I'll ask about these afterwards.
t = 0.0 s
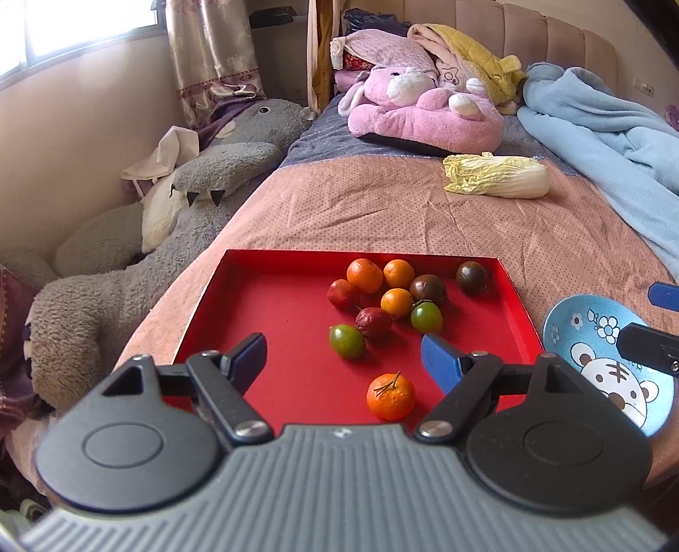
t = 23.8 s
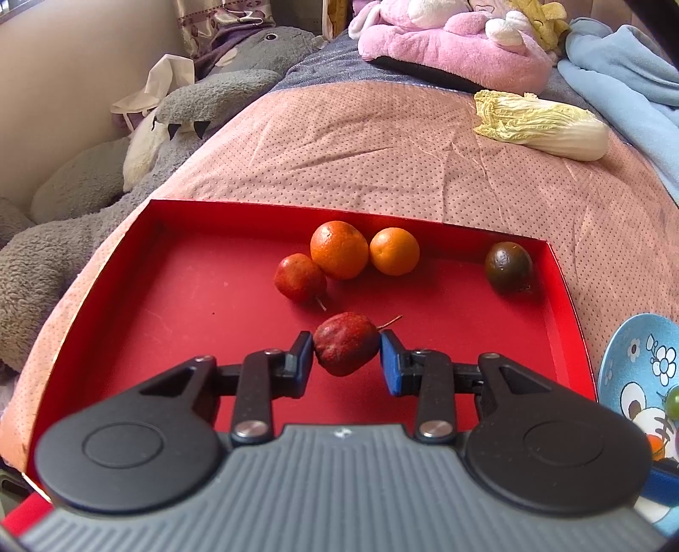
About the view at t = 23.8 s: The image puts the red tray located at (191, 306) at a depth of 19.9 cm.
